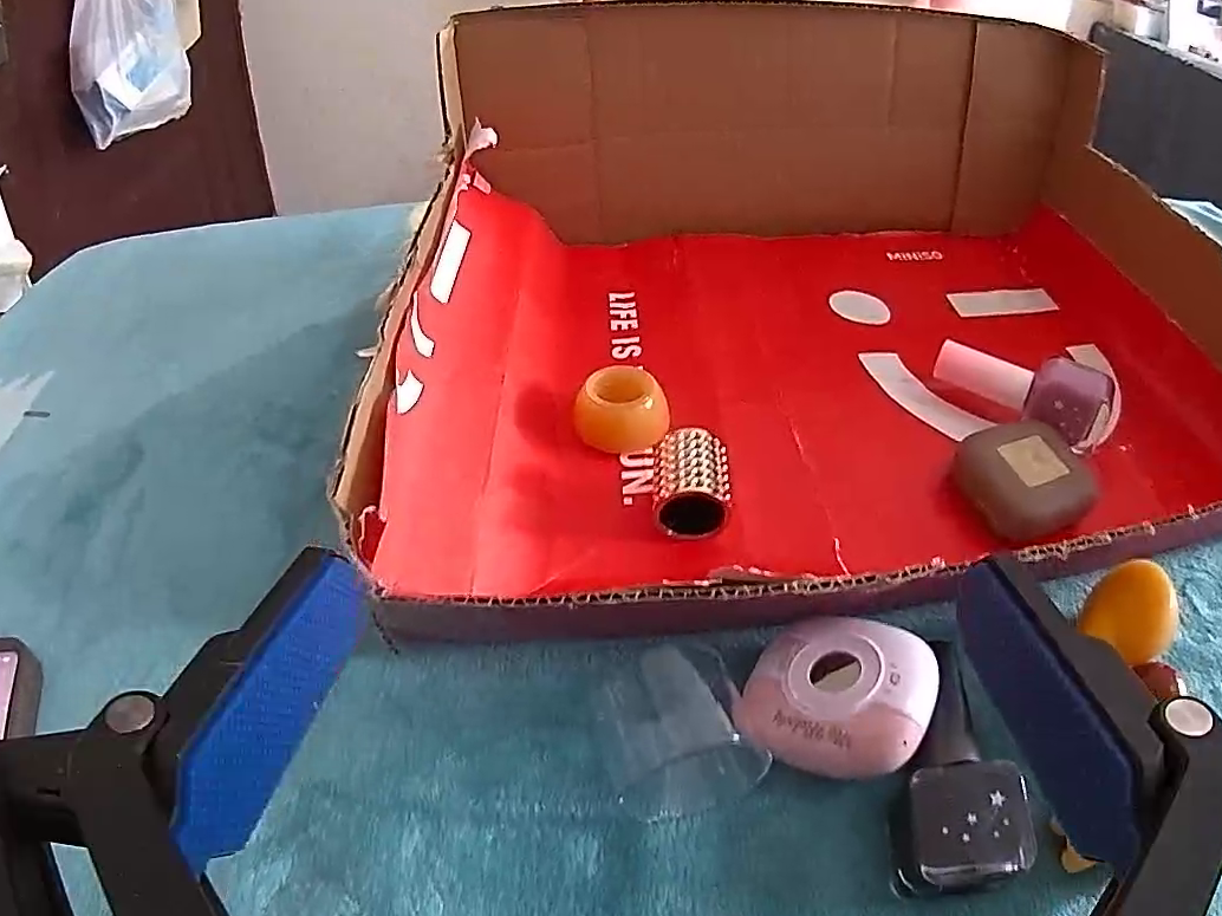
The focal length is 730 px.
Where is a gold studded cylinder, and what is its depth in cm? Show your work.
Location: (690, 462)
Opposite edges: (693, 427), (693, 538)
Size in the image = 538 − 427 = 111 px
Real size ≈ 3.7 cm
Depth = focal length × real size / size in the image = 730 × 3.7 / 111 = 24.3 cm
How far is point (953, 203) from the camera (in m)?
0.414
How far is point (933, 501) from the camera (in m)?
0.251
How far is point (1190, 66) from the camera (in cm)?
107.8
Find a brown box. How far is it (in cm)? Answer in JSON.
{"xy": [637, 121], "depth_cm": 37.5}
